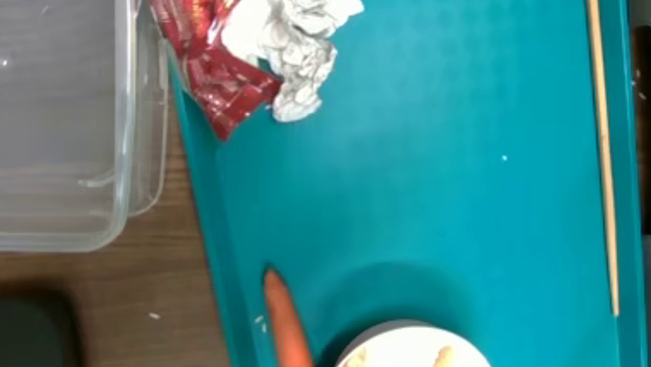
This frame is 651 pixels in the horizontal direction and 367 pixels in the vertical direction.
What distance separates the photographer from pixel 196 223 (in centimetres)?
37.9

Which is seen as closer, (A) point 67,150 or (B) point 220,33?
(B) point 220,33

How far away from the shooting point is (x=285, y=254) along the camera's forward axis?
383 mm

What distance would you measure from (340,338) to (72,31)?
0.26 m

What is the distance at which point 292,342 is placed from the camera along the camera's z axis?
1.218ft

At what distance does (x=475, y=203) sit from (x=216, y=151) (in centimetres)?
17.8

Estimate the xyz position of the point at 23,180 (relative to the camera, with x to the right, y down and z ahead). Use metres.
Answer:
(-0.187, -0.001, 0.371)

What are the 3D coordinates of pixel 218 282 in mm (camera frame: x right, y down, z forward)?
(-69, 65, 371)

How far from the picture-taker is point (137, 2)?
277 millimetres

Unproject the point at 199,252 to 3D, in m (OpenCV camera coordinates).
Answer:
(-0.083, 0.047, 0.382)

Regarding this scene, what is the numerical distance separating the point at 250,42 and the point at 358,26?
2.91 inches

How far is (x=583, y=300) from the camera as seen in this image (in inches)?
15.58

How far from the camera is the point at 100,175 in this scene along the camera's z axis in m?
0.37

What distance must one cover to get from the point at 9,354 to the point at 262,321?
160 mm

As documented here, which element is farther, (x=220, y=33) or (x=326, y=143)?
(x=326, y=143)

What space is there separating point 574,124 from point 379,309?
191mm

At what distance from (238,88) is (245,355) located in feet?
0.58

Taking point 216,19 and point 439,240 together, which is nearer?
point 216,19

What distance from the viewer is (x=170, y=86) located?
35.7 cm

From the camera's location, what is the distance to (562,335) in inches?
15.68

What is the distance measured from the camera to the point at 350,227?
0.38 meters
